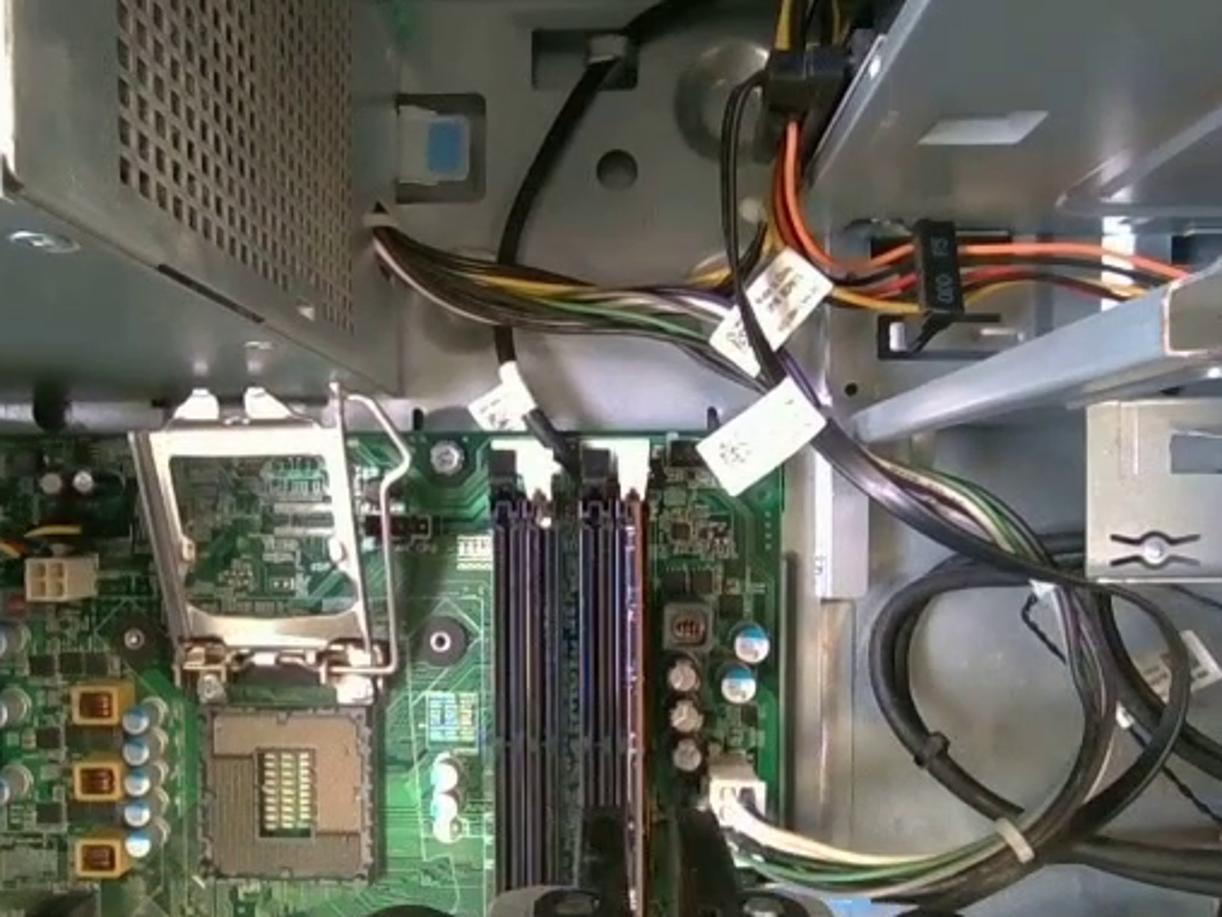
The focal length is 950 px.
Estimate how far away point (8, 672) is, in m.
0.231
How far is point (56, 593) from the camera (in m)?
0.220
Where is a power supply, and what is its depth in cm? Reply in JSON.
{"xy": [176, 102], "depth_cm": 11.6}
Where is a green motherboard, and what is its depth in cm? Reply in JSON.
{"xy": [32, 682], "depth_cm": 23.1}
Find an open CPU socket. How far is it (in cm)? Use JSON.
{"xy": [297, 788], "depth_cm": 22.9}
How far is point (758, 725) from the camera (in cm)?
22.5
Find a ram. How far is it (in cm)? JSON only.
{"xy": [638, 682], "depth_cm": 21.2}
